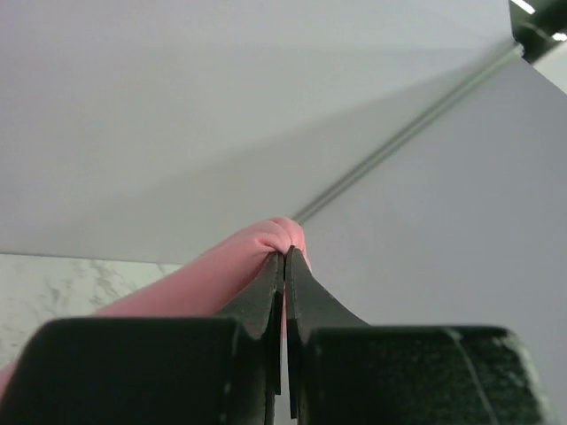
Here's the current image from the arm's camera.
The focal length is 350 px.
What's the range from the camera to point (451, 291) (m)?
0.736
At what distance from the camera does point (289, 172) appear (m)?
0.791
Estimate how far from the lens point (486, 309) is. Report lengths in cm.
69.4
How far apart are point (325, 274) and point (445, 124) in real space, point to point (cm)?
46.8
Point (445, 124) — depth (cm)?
80.4
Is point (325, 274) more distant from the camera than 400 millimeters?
Yes
